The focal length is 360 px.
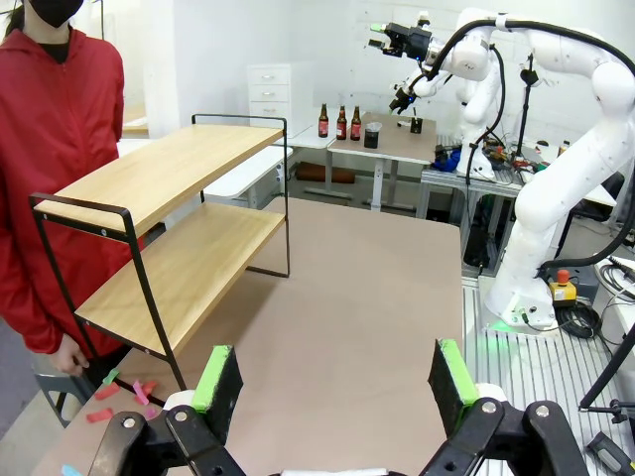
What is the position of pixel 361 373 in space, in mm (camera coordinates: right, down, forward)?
(66, 221, 594)

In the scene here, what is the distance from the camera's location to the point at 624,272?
2.883ft

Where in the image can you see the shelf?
(170, 228)

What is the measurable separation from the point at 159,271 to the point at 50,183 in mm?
253

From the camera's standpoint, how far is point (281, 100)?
204.8 cm

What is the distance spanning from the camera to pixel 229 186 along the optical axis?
126.4 centimetres

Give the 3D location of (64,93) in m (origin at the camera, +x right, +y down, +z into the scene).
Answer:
(-0.455, -0.266, 0.477)

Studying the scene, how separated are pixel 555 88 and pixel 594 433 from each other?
10.882 ft

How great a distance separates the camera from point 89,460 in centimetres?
39.8

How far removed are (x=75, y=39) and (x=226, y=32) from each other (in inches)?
76.26

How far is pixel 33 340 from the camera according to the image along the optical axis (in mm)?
544

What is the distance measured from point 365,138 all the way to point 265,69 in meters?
0.734

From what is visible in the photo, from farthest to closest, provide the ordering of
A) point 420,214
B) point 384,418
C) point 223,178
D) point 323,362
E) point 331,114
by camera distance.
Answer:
point 331,114
point 420,214
point 223,178
point 323,362
point 384,418

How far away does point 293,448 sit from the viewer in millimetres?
468

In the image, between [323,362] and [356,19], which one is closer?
[323,362]

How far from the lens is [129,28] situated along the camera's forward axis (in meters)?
2.321

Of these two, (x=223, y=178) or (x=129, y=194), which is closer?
(x=129, y=194)

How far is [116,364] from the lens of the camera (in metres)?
0.787
